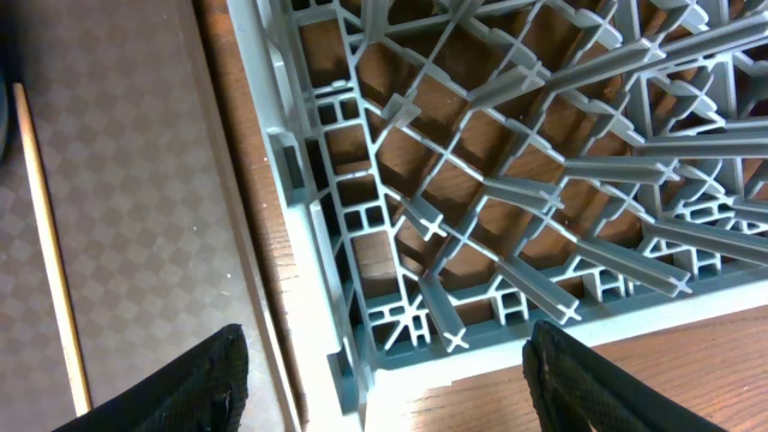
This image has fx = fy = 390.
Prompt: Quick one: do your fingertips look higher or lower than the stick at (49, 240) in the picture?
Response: lower

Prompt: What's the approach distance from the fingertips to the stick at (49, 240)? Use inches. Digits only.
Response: 5.7

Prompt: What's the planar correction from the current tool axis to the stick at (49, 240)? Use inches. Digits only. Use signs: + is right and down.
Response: (-8.4, 1.9)

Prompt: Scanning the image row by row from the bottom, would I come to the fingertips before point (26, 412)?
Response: no

